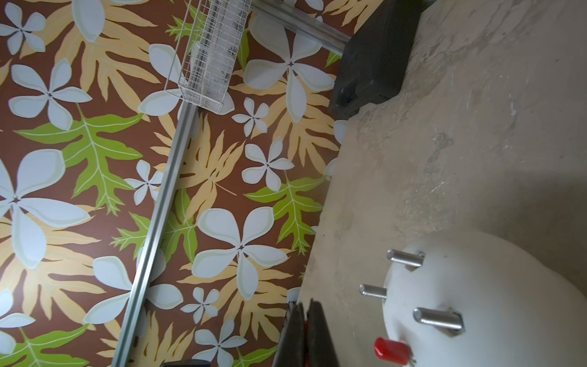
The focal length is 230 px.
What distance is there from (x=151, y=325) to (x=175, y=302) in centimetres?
7.8

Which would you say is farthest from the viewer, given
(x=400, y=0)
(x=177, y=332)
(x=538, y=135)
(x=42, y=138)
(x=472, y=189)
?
(x=177, y=332)

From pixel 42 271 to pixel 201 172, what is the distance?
1.336ft

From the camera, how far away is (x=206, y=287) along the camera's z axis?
0.653 metres

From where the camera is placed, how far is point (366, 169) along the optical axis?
0.484m

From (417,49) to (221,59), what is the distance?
0.370m

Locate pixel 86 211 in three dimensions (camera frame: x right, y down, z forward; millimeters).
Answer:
(-491, 63, 571)

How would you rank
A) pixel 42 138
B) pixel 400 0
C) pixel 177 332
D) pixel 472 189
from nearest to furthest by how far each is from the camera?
pixel 472 189 → pixel 400 0 → pixel 42 138 → pixel 177 332

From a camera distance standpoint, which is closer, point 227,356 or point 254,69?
point 254,69

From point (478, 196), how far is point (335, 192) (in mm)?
372

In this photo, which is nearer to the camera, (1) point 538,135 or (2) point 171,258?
(1) point 538,135

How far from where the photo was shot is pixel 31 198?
0.544 meters

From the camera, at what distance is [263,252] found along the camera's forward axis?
26.93 inches

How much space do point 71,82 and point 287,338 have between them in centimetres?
72.7

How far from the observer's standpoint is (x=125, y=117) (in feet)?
1.878

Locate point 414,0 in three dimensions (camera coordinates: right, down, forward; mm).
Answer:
(227, -319, 427)

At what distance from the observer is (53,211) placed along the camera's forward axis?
555mm

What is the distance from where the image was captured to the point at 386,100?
47.3cm

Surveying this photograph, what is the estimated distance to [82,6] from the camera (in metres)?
0.535

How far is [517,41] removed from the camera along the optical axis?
0.804 feet

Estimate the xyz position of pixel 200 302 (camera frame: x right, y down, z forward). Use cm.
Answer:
(-25.5, 30.8, 65.2)

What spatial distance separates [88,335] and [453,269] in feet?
2.675

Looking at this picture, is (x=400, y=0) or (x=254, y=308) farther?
(x=254, y=308)
